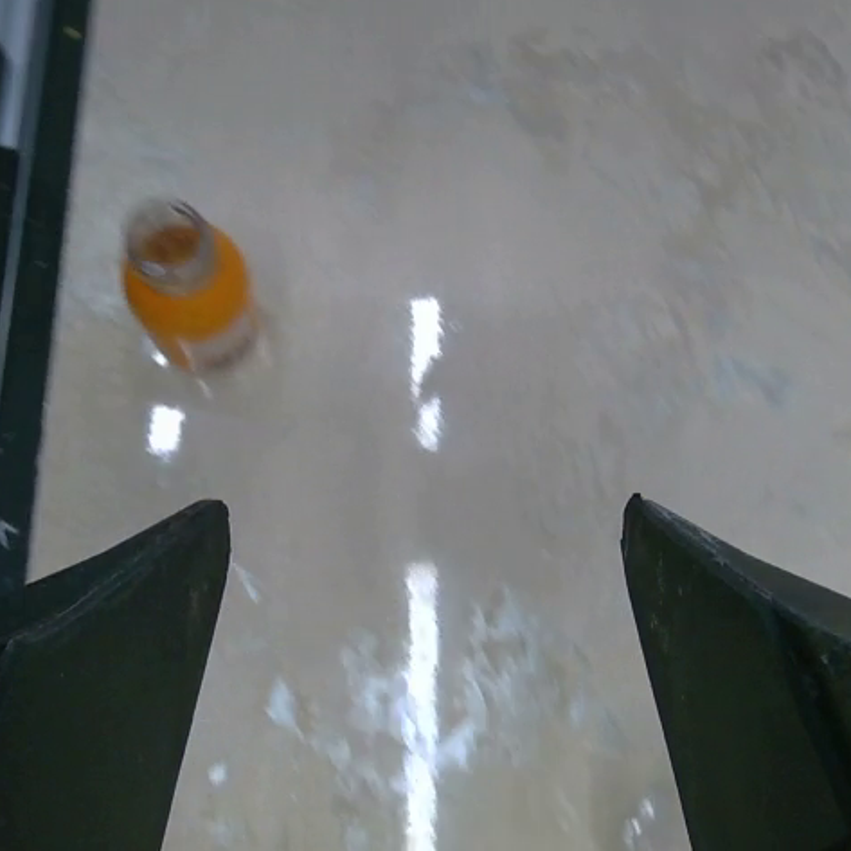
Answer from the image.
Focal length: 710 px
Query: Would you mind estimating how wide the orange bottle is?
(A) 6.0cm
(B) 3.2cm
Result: (A) 6.0cm
